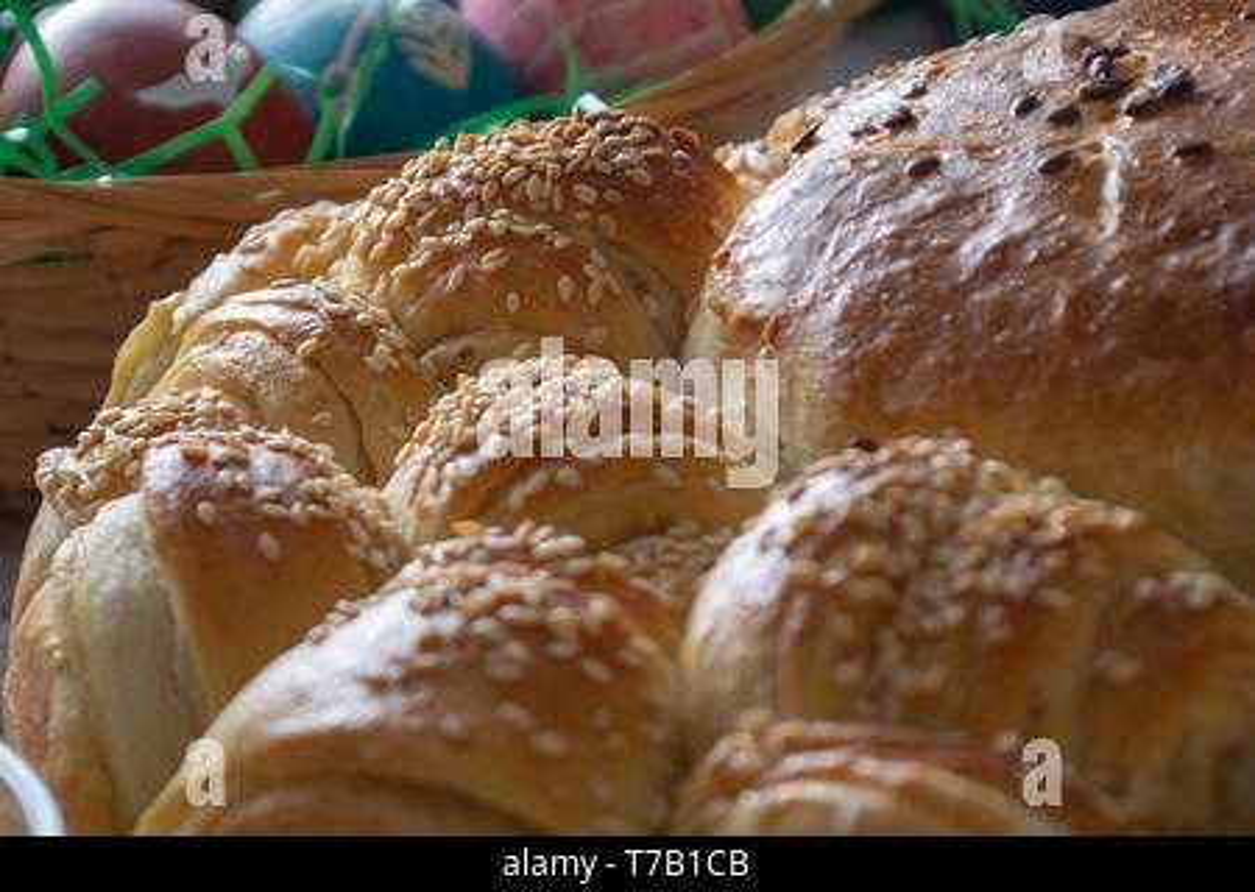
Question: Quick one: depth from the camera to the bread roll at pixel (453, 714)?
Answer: I'd estimate 32.3 centimeters.

